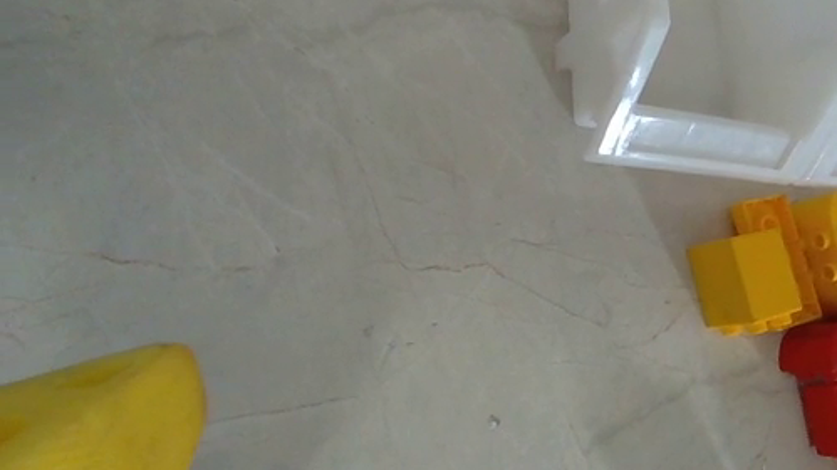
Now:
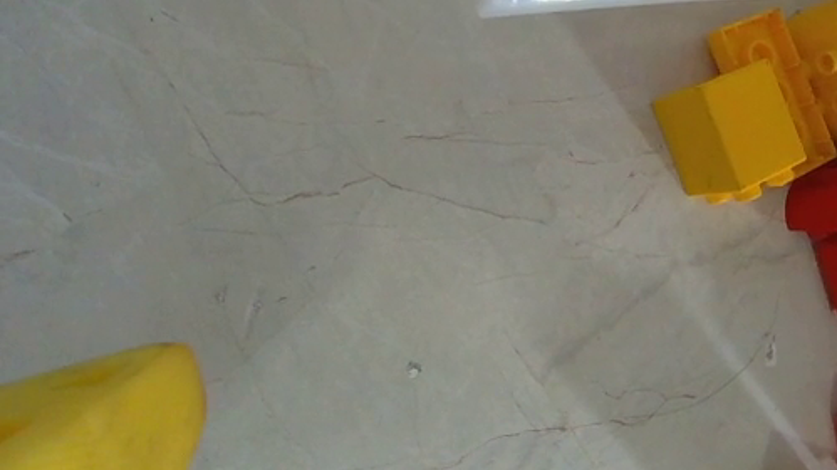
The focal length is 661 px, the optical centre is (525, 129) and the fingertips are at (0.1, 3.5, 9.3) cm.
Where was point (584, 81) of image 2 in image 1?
[640, 223]
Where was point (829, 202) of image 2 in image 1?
[814, 350]
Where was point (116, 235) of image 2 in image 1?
[306, 269]
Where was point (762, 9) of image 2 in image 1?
[773, 193]
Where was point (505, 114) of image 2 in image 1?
[583, 237]
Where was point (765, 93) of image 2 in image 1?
[775, 252]
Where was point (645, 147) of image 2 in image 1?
[678, 282]
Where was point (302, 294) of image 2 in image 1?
[424, 343]
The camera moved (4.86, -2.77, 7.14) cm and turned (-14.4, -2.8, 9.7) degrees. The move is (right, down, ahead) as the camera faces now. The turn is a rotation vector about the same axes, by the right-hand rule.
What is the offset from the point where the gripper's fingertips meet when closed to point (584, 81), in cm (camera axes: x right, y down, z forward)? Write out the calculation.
In image 1: (640, 223)
Lens distortion: small
Corrected for the turn = (640, 223) rotated by (14.4, 2.8, -9.7) degrees = (674, 33)
Disparity in x = 674 - 584 = 90 px
Pixels from centre = 674 - 525 = 149 px
Depth = (focal length * move right - pixels from centre * move ahead) / disparity = (661 * 4.86 - 149 * 7.14) / 90 = (3212.46 - 1063.86) / 90 = 2148.6 / 90 = 23.9 cm
Right of the camera = (x - centre x) * depth / focal length = (584 - 525) * 23.9 / 661 = 2.1 cm
Down from the camera = (y - centre y) * depth / focal length = (81 - 129) * 23.9 / 661 = -1.7 cm
From the fingertips = (right, down, depth) - fingertips = (2.1, -1.7, 23.9) - (0.1, 3.5, 9.3) = (2.0, -5.2, 14.6) cm
Is that point where the fingertips would close? no
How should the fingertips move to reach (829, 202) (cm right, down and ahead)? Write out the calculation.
In image 1: (814, 350)
Lens distortion: small
Corrected for the turn = (814, 350) rotated by (14.4, 2.8, -9.7) degrees = (859, 127)
Disparity in y = 127 - 202 = -75 px
Pixels from centre = 127 - 129 = -2 px
Depth = (focal length * move down - pixels from centre * move ahead) / disparity = (661 * (-2.77) - (-2) * 7.14) / (-75) = (-1830.97 - (-14.28)) / (-75) = -1816.69 / (-75) = 24.2 cm
Right of the camera = (x - centre x) * depth / focal length = (829 - 525) * 24.2 / 661 = 11.1 cm
Down from the camera = (y - centre y) * depth / focal length = (202 - 129) * 24.2 / 661 = 2.7 cm
From the fingertips = (right, down, depth) - fingertips = (11.1, 2.7, 24.2) - (0.1, 3.5, 9.3) = (11.0, -0.8, 14.9) cm
Is that point where the fingertips would close? no
